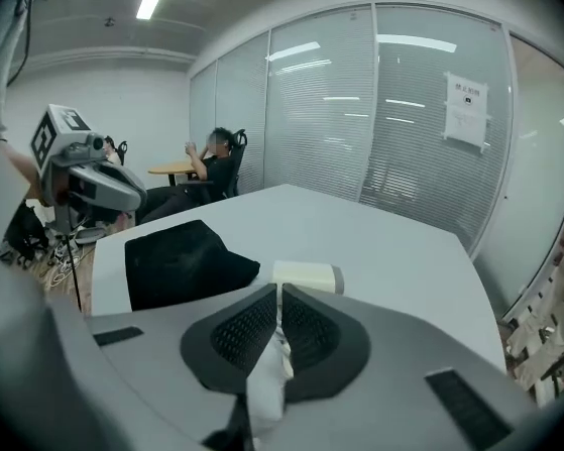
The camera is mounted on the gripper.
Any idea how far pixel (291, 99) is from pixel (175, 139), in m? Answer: About 2.509 meters apart.
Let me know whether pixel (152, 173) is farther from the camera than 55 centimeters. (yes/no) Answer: yes
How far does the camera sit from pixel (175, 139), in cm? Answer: 231.6 centimeters from the camera.
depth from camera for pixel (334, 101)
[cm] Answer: The camera is 93.3 centimeters from pixel (334, 101).
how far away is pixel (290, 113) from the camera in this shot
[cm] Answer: About 118.2 centimeters from the camera.
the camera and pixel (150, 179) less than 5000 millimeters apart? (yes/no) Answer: yes
